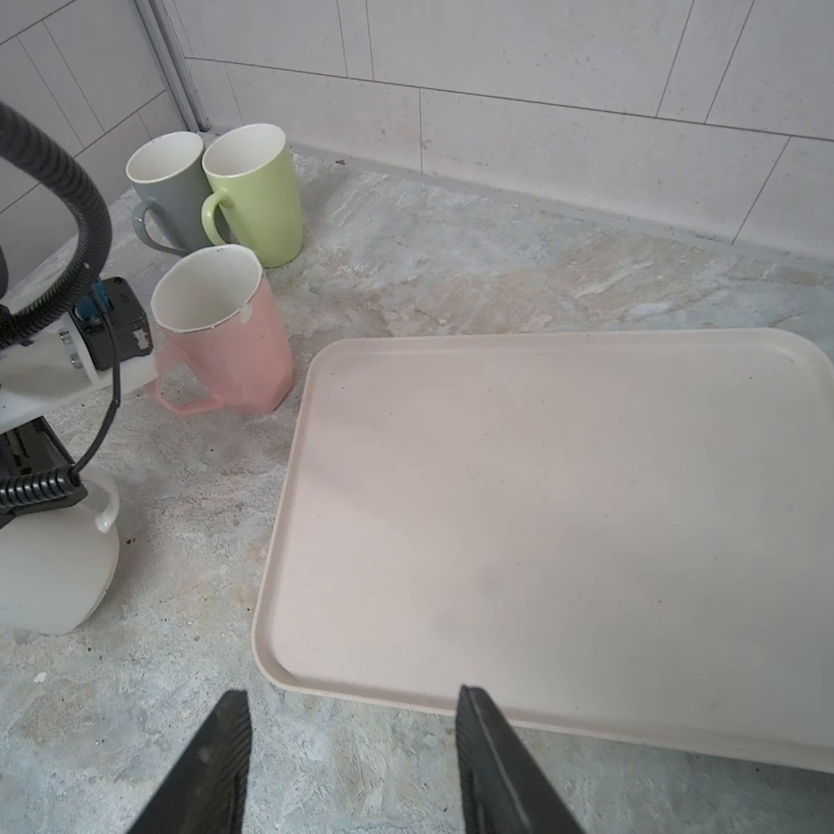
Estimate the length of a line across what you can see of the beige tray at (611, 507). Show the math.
Physical size ≈ 29.5 cm
Edge pixels: (615, 738), (677, 331)
Size in the image = √((677 - 615)² + (738 - 331)²) = 412 px
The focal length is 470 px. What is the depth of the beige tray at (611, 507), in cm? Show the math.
Distance from the camera = focal length × physical size / size in the image = 470 × 29.5 / 412 = 33.7 cm
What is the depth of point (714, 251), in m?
0.43
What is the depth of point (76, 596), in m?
0.32
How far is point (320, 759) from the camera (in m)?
0.28
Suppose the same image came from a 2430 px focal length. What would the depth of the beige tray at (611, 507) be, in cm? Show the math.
Distance from the camera = focal length × physical size / size in the image = 2430 × 29.5 / 412 = 174.0 cm
